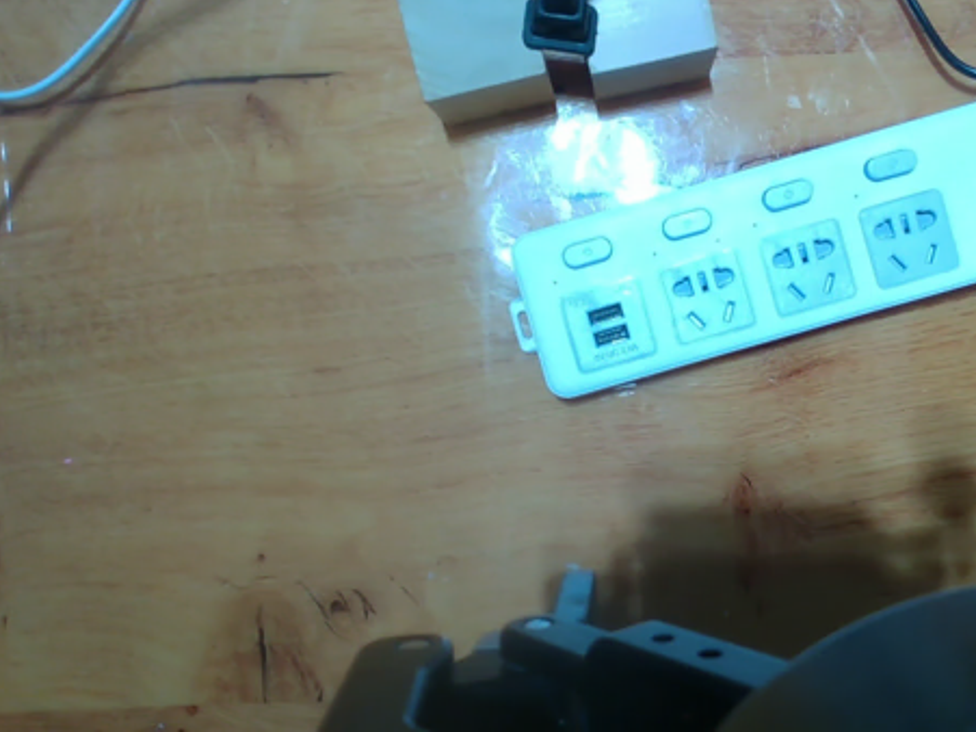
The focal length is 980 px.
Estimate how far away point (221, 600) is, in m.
0.430
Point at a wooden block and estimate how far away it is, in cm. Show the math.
Position in the image: (481, 74)
Edge pixels: (411, 54), (520, 26)
Span in the image = √((520 − 411)² + (54 − 26)²) = 113 px
Physical span ≈ 4.3 cm
Distance = focal length × physical span ÷ span in the image = 980 × 4.3 ÷ 113 = 37.3 cm
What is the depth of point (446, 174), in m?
0.425
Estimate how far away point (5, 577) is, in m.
0.430
